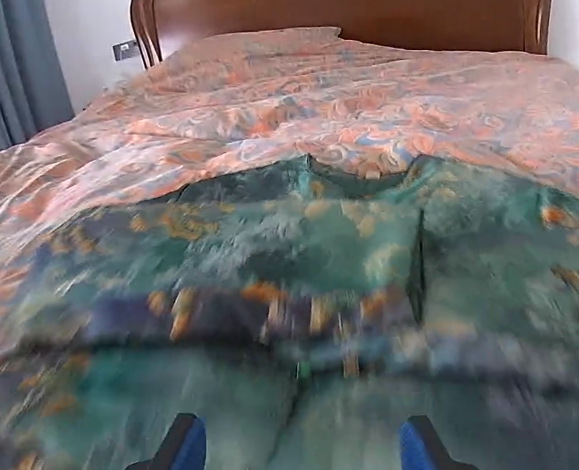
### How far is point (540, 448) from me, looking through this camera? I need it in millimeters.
Approx. 172 millimeters

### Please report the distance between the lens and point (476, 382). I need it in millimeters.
Approx. 219 millimeters

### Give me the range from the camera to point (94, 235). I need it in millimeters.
Approx. 437 millimeters

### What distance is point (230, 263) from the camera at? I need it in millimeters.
Approx. 338 millimeters

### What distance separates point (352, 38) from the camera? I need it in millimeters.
Approx. 1572 millimeters

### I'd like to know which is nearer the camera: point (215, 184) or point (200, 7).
Point (215, 184)

